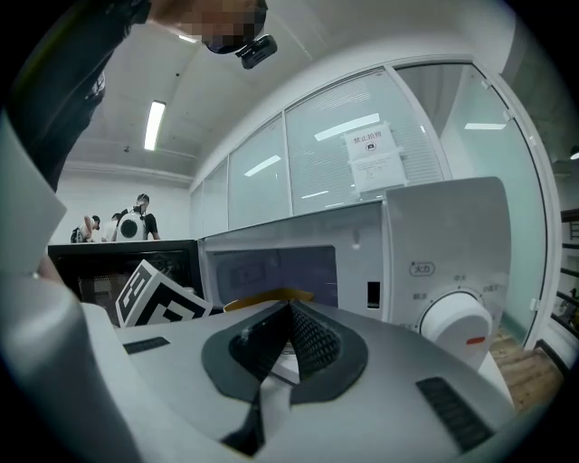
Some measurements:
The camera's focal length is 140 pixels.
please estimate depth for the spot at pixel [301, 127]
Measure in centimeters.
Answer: Roughly 105.6cm.
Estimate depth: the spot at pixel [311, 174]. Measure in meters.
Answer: Roughly 1.012m.
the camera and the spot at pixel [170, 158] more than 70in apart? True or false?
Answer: True.
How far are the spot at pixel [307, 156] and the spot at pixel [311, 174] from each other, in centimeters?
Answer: Roughly 16.8cm.
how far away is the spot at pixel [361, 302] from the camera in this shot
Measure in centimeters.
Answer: Roughly 9.8cm.
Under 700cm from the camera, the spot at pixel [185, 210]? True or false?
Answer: True.
